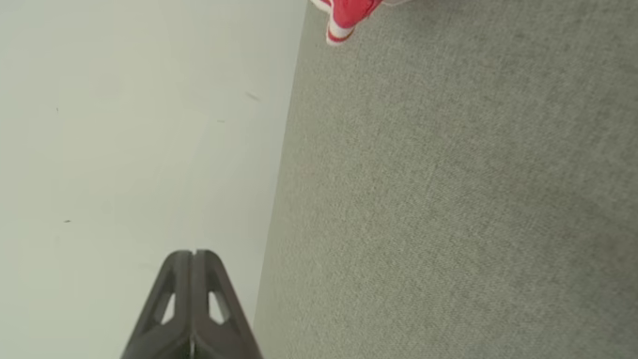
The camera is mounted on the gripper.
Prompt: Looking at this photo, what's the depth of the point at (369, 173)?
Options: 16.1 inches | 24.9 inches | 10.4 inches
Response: 10.4 inches

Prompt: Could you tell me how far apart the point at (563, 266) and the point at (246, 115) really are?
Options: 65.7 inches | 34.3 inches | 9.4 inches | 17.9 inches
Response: 17.9 inches

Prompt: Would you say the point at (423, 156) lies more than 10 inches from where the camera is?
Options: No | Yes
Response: No

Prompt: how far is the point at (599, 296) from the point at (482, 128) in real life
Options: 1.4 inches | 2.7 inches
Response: 2.7 inches

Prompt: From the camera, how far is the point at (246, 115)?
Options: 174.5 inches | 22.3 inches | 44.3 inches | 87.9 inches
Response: 22.3 inches

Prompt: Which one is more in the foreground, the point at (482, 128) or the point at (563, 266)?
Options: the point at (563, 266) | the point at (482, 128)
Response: the point at (563, 266)

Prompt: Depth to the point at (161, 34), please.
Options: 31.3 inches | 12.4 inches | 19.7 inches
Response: 19.7 inches

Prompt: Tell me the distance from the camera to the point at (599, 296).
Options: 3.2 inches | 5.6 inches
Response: 5.6 inches

